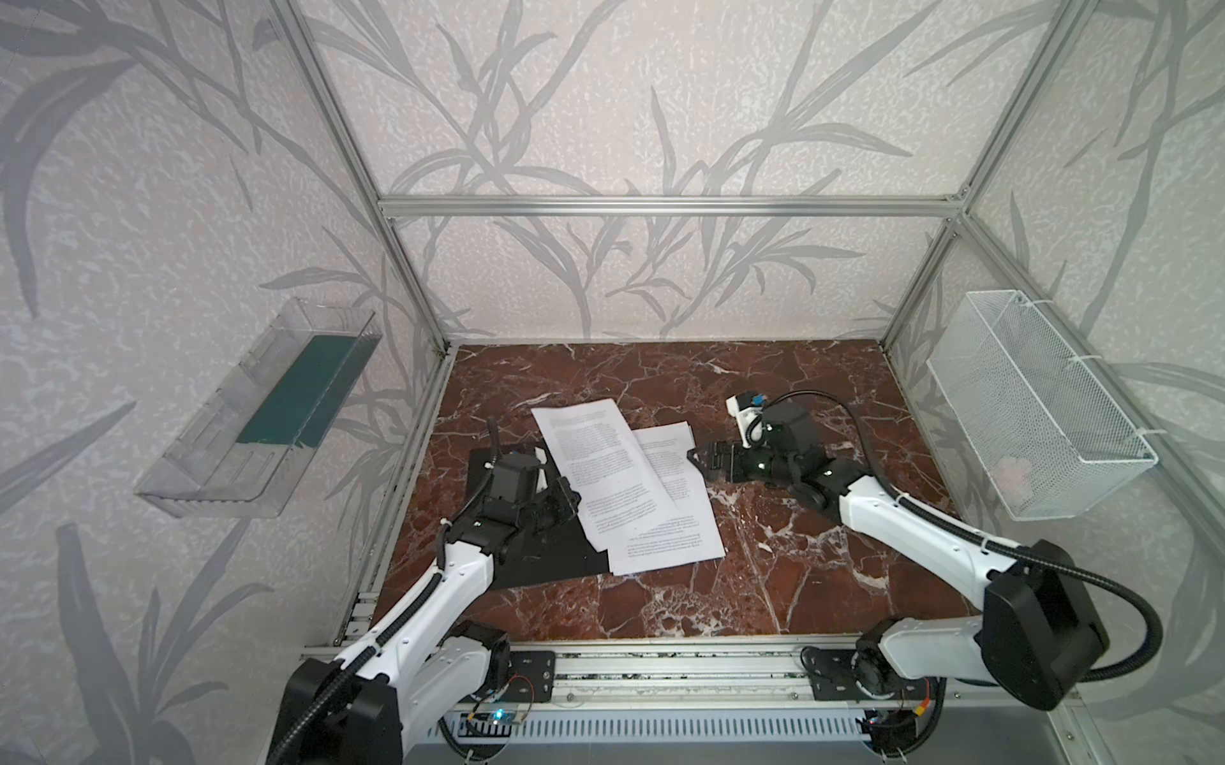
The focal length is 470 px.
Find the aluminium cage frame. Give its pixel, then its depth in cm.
(367, 634), 45.5 cm
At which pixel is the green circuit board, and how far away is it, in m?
(505, 717), 0.718 m
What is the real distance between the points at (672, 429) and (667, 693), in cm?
51.0
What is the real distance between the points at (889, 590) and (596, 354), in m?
0.816
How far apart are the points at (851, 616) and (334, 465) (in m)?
0.971
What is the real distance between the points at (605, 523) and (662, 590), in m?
0.157
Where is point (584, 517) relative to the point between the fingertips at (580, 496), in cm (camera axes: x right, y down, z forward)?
1.0, 3.2, -1.8
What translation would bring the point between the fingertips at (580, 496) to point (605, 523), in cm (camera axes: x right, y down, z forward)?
4.6, 5.1, 0.9
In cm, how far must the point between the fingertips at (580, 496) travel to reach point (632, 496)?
11.8
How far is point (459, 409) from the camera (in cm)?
110.6
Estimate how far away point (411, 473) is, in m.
1.021
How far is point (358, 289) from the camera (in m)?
0.938
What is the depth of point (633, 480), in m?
0.955
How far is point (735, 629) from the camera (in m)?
0.807
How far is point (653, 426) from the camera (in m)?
1.083
